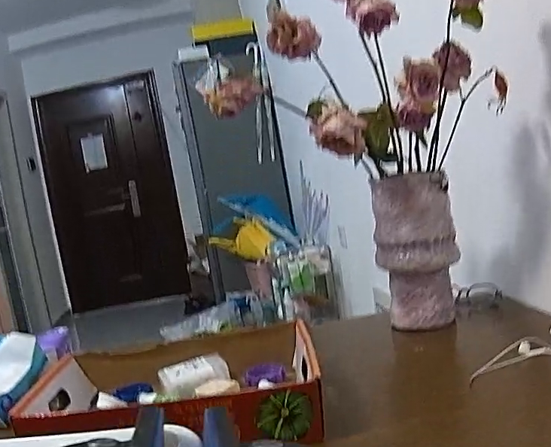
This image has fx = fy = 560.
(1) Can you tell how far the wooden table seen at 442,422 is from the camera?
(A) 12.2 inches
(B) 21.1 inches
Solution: (B) 21.1 inches
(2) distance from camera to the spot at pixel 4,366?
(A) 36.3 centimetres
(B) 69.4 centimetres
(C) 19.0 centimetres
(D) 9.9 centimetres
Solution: (B) 69.4 centimetres
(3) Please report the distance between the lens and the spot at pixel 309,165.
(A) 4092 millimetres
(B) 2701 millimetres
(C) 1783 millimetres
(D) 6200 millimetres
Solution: (B) 2701 millimetres
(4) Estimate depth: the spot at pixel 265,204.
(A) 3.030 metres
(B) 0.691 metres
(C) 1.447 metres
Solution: (A) 3.030 metres
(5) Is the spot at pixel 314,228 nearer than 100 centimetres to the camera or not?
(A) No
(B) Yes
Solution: (A) No
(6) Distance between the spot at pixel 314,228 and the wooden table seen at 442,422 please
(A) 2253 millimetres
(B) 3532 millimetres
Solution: (A) 2253 millimetres
